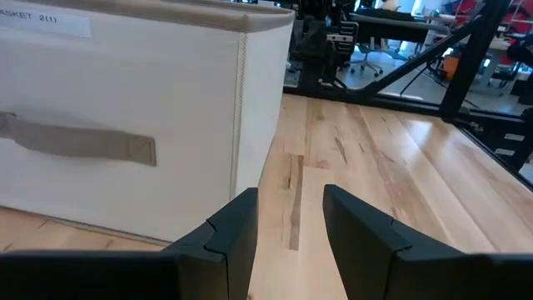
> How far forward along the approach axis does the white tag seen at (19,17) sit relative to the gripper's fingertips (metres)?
Something like 0.102 metres.
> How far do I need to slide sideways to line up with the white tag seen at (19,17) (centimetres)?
17.7 centimetres to the left, more or less.
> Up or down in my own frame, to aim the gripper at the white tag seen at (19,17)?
It's up.
